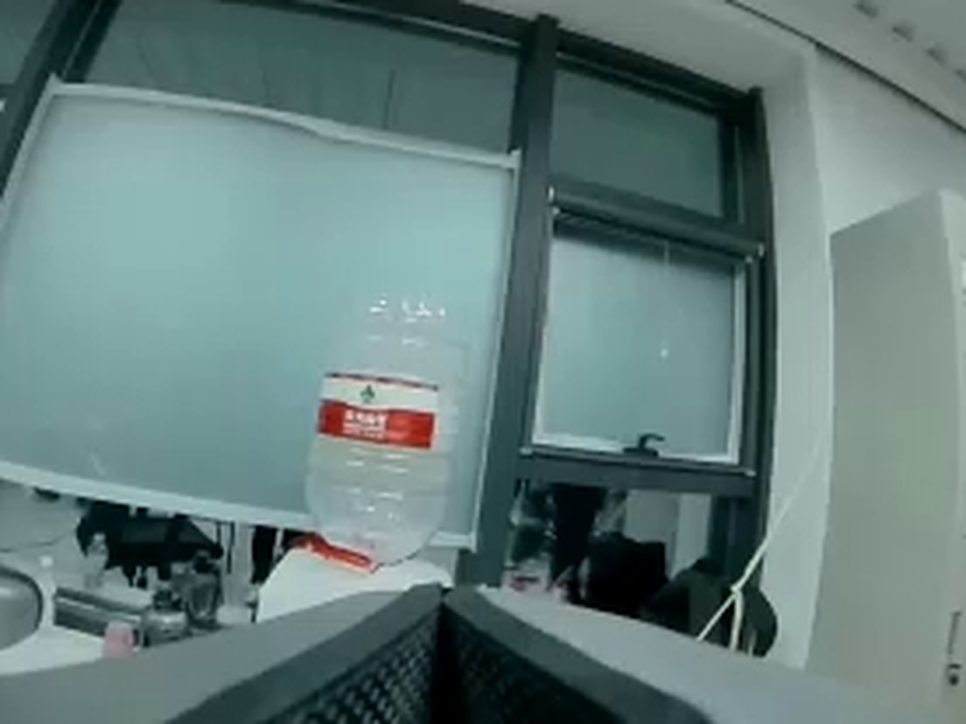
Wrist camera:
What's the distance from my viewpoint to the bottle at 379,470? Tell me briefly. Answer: It's about 76.5 cm away.
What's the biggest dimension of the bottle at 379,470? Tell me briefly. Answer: My estimate is 39.5 cm.
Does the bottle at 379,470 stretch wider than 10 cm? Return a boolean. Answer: True
